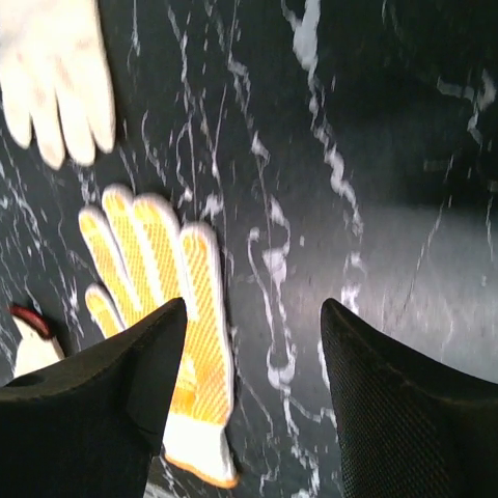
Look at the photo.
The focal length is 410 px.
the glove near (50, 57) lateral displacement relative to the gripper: Left: 127 mm.
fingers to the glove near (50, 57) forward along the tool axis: 170 mm.
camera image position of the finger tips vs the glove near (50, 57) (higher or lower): Lower.
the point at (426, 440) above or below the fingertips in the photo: Below.
